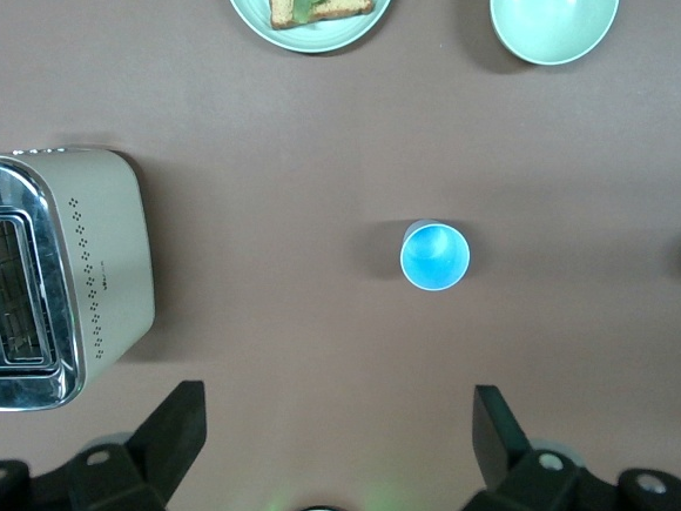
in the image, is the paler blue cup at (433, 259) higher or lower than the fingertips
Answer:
Higher
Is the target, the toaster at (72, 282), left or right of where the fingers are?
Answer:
Left
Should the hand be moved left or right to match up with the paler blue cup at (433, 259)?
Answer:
Right
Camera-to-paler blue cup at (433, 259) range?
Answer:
Approximately 22.4 in
